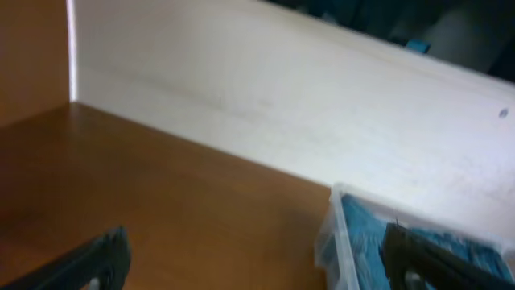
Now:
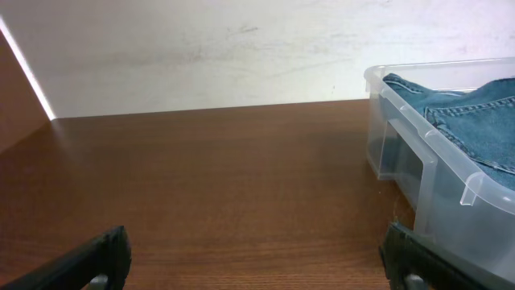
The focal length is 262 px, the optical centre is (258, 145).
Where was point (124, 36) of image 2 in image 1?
[167, 67]
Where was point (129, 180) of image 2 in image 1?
[129, 192]
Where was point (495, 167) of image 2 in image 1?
out of view
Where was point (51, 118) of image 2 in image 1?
[72, 99]
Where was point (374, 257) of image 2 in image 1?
out of view
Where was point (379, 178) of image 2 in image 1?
[316, 265]
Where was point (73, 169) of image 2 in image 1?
[84, 163]
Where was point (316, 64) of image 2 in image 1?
[306, 149]
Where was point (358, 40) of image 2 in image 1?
[343, 146]
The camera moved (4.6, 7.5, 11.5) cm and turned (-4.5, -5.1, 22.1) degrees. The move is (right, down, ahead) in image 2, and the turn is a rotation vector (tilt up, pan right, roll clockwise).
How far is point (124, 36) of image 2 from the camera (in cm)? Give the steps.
In image 1: (167, 67)
Lens distortion: small
Corrected for the turn = (167, 67) rotated by (4.5, 5.1, -22.1) degrees = (164, 83)
Shift in y = 83 - 36 = 47 px
Pixels from centre = 83 - 145 = -62 px
Depth = (focal length * move down - pixels from centre * move ahead) / shift = (262 * 7.5 - (-62) * 11.5) / 47 = (1965 - (-713)) / 47 = 2678 / 47 = 57.0 cm
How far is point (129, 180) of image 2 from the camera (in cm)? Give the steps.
In image 1: (129, 192)
Lens distortion: small
Corrected for the turn = (129, 192) rotated by (4.5, 5.1, -22.1) degrees = (180, 209)
Shift in x = 180 - 129 = 51 px
Pixels from centre = 180 - 258 = -78 px
Depth = (focal length * move right - pixels from centre * move ahead) / shift = (262 * 4.6 - (-78) * 11.5) / 51 = (1205.2 - (-897)) / 51 = 2102.2 / 51 = 41.2 cm
